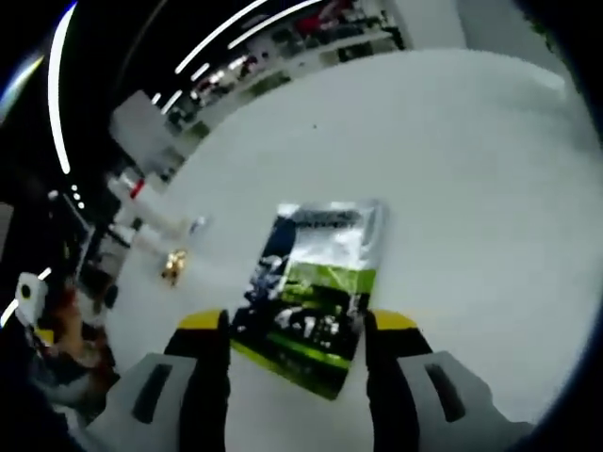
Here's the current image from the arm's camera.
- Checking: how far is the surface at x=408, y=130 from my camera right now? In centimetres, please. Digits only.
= 22.6
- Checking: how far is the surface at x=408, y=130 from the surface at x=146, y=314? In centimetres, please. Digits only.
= 54.7
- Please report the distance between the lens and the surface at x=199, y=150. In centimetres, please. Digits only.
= 78.5
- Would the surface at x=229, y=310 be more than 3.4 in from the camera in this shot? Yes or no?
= Yes
